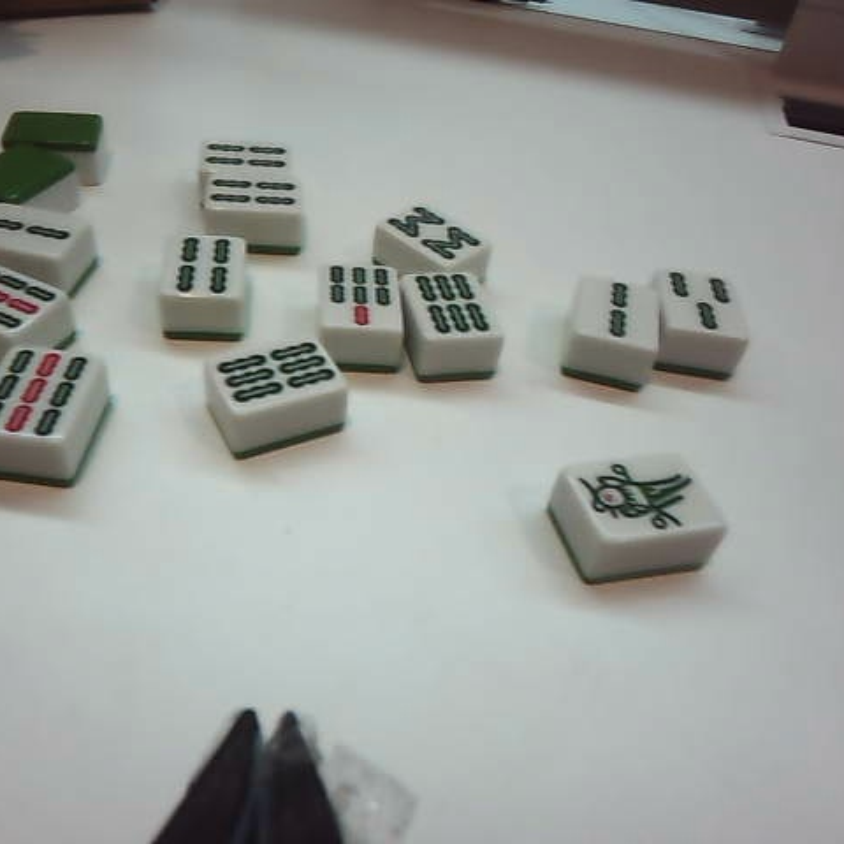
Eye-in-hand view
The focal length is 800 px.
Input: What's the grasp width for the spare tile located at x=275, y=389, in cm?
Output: 4.8 centimeters
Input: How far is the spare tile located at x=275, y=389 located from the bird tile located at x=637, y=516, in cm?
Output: 12.4 centimeters
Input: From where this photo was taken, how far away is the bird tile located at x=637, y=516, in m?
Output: 0.246 meters
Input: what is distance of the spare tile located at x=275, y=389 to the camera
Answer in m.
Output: 0.275 meters
